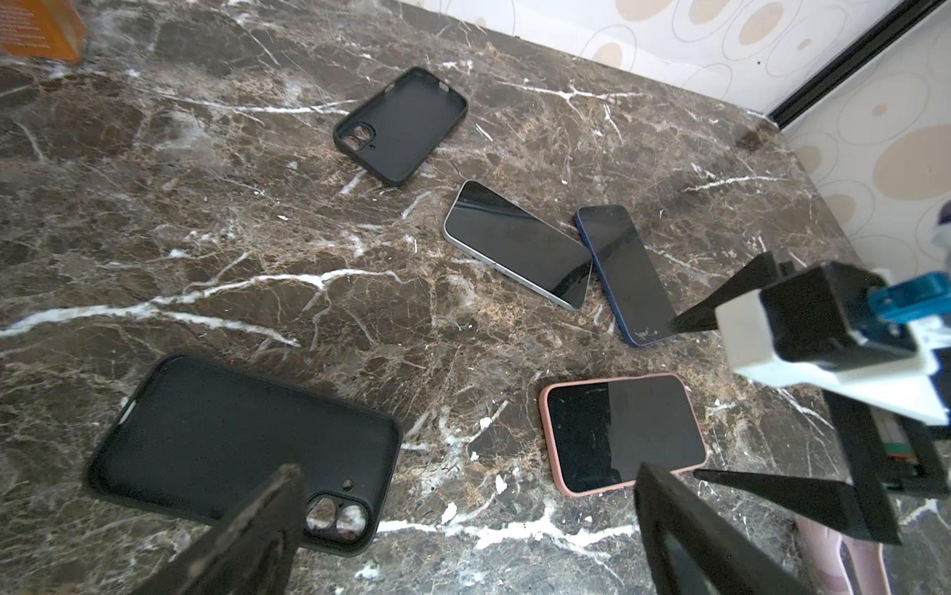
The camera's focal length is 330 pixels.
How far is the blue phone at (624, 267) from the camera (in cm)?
32.1
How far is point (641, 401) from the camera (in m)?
0.28
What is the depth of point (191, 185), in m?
0.25
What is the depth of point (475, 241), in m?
0.30
